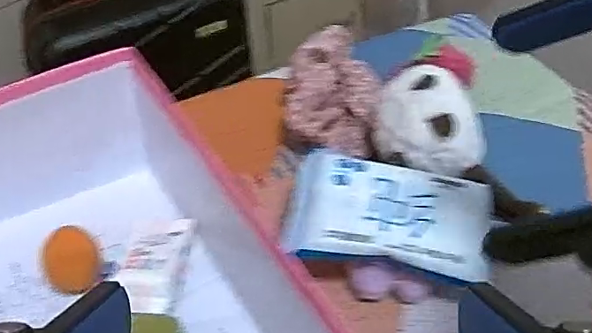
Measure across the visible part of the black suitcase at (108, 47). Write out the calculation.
True size ≈ 35.2 cm
Endpoints: (29, 69), (245, 11)
Size in pixels = √((245 - 29)² + (69 - 11)²) = 224 px
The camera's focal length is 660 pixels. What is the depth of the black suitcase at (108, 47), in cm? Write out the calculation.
Depth = focal length · true size / size in pixels = 660 · 35.2 / 224 = 103.7 cm
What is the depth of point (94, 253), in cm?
40.1
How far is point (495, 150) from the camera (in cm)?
50.1
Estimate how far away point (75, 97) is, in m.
0.429
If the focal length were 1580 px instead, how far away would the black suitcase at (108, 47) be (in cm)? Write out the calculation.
Depth = focal length · true size / size in pixels = 1580 · 35.2 / 224 = 248.3 cm
